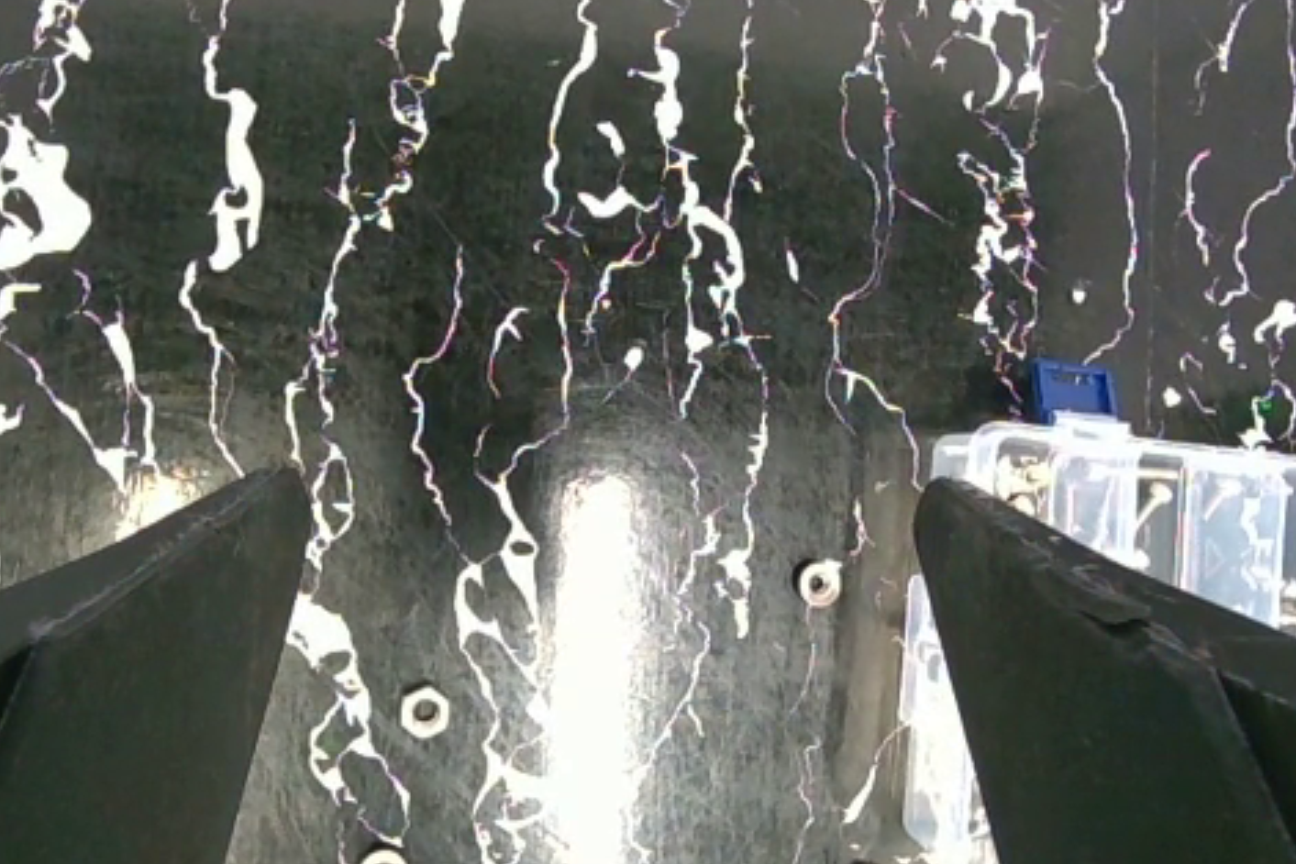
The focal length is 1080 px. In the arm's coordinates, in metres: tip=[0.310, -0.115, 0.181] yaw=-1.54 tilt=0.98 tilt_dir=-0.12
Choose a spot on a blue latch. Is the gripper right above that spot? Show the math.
Blue latch: at (1066, 386)
Spot straight below the gripper: (491, 486)
Offset right in the image ≈ 0.177 m
Offset up in the image ≈ 0.032 m
Image right, in the arm's axes = (cos(yaw), sin(yaw)) = (cos(-1.54), sin(-1.54)) = (0.031, -1.000)
Image up, in the arm's axes = (-sin(yaw), cos(yaw)) = (1.000, 0.031)
Move = offset right * image right + offset up * image up = 0.177 * (0.031, -1.000) + 0.032 * (1.000, 0.031) = (0.037, -0.176) m
Goal = tip + move = (0.310, -0.115) + (0.037, -0.176) = (0.347, -0.291) m
Distance to move = sqrt(0.037^2 + (-0.176)^2) = 0.180 m
Lined up (within 0.02 m)? 0.180 >= 0.02, so no
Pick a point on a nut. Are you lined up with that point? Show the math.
Nut: at (422, 708)
Spot straight below the gripper: (491, 486)
Offset right in the image ≈ -0.018 m
Offset up in the image ≈ -0.064 m
Image right, in the arm's axes = (cos(yaw), sin(yaw)) = (cos(-1.54), sin(-1.54)) = (0.031, -1.000)
Image up, in the arm's axes = (-sin(yaw), cos(yaw)) = (1.000, 0.031)
Move = offset right * image right + offset up * image up = -0.018 * (0.031, -1.000) + (-0.064) * (1.000, 0.031) = (-0.065, 0.016) m
Goal = tip + move = (0.310, -0.115) + (-0.065, 0.016) = (0.245, -0.099) m
Distance to move = sqrt((-0.065)^2 + 0.016^2) = 0.067 m
Lined up (within 0.02 m)? 0.067 >= 0.02, so no
